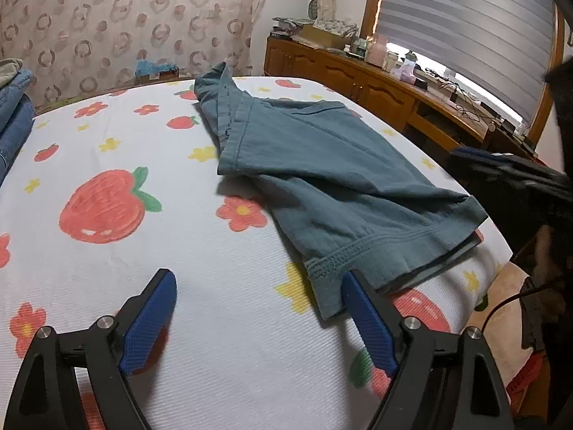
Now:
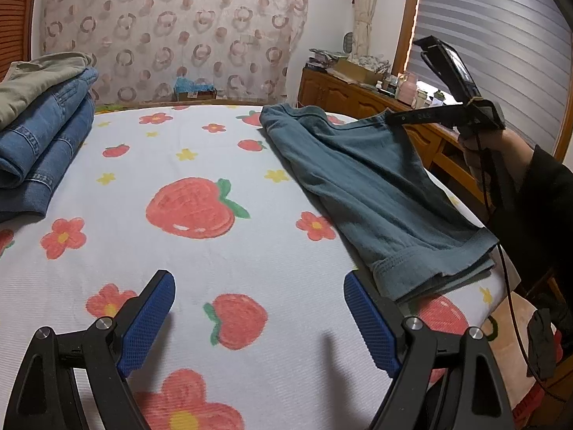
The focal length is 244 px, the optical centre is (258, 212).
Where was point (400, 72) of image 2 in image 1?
[369, 35]
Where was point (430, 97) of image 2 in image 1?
[401, 59]
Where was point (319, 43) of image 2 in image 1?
[282, 12]
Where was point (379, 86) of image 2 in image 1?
[347, 50]
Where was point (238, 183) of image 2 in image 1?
[156, 169]
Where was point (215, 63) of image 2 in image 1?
[175, 42]
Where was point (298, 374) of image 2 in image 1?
[203, 406]
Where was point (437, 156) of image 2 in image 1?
[412, 117]
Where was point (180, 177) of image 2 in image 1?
[98, 171]
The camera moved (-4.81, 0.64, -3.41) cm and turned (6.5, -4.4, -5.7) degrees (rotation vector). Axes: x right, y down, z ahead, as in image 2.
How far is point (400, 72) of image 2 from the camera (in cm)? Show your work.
Same point in image 1: (369, 35)
Lens distortion: too large to triangulate
Depth by eye ≈ 152.5 cm
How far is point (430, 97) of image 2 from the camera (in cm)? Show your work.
Same point in image 1: (401, 59)
Lens distortion: too large to triangulate
Depth by eye ≈ 128.7 cm
